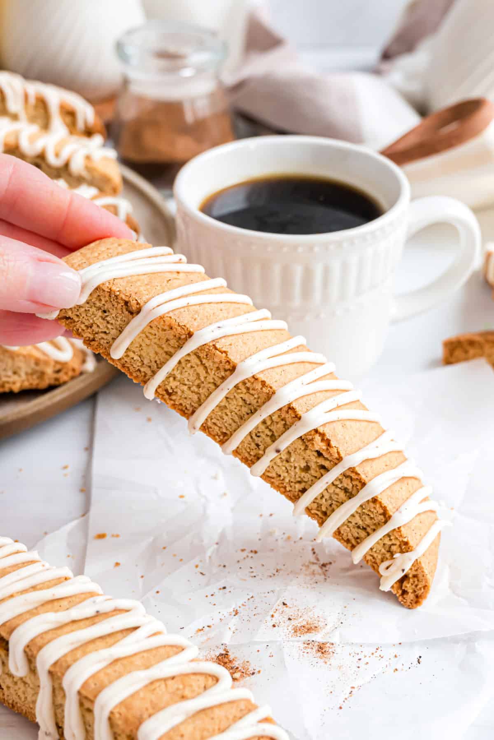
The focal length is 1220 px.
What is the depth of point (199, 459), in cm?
44.7
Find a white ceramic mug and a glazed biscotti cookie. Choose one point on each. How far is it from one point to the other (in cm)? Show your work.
White ceramic mug: pixel (320, 262), depth ≈ 42.6 cm
Glazed biscotti cookie: pixel (261, 402), depth ≈ 38.8 cm
Difference across the image ≈ 5.2 cm
Depth difference = 42.6 − 38.8 = 3.8 cm
Straight-line distance = √(difference across the image² + depth difference²) = √(5.2² + 3.8²) = 6.4 cm
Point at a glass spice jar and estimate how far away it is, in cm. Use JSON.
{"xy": [170, 96], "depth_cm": 57.2}
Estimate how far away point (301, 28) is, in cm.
80.3
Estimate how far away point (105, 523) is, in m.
0.420
